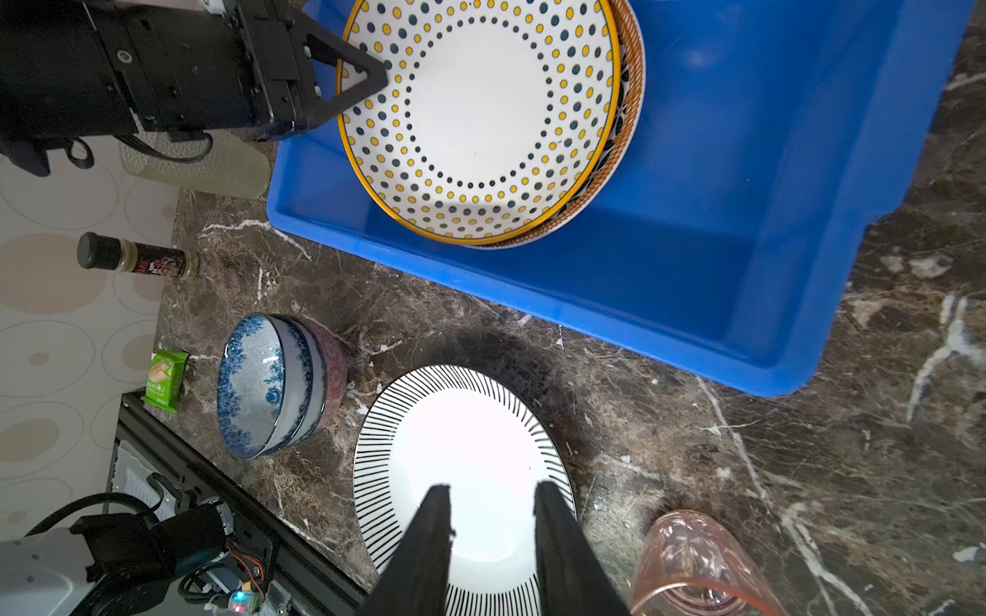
Operator: Suppose the pink cup moved straight down the image without any sideways drift. Would it end up in the left half of the frame?
Robot: No.
Operator: If a tag for the gripper must sit beside it facing away from the pink cup, should it go on the gripper's left or right side?
Robot: Left.
Operator: If this image were projected onto a see-through screen, is the blue plastic bin at column 694, row 268 on the right or left for viewers behind the screen?
Robot: Left.
